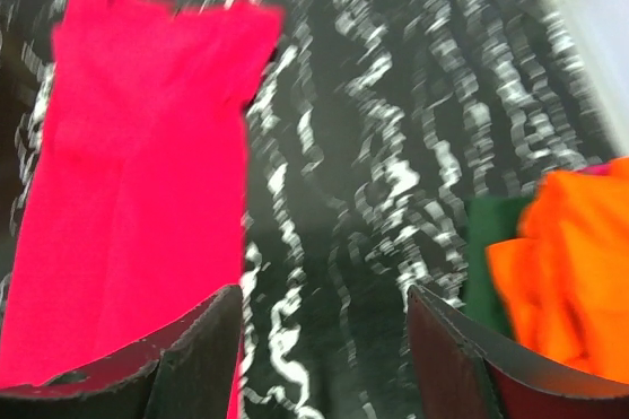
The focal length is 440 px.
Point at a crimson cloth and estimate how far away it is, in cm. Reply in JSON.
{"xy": [132, 232], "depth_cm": 38.4}
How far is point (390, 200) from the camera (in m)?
0.437
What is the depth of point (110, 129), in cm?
42.0
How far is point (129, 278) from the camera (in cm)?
36.9
